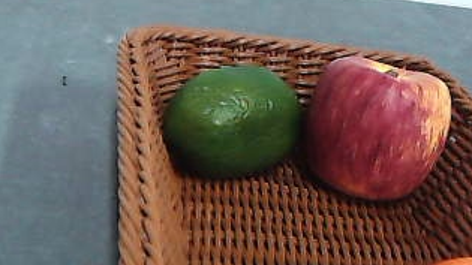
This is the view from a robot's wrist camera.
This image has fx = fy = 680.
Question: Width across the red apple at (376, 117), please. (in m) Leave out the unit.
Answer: 0.068

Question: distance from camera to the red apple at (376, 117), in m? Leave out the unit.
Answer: 0.331

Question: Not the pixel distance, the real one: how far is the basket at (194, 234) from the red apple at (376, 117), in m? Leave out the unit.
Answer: 0.106

